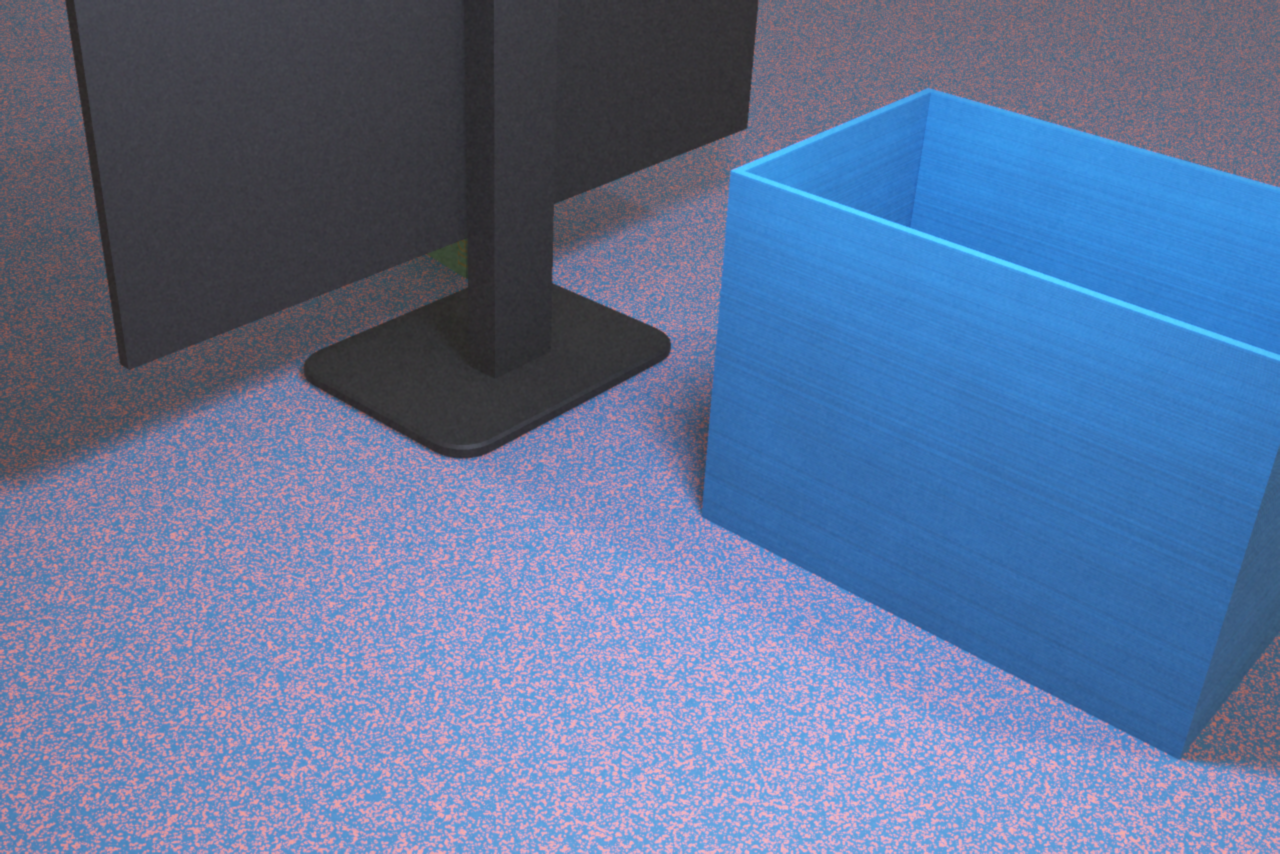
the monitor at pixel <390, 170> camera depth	89.8 cm
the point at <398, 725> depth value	72.9 cm
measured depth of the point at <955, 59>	170.9 cm
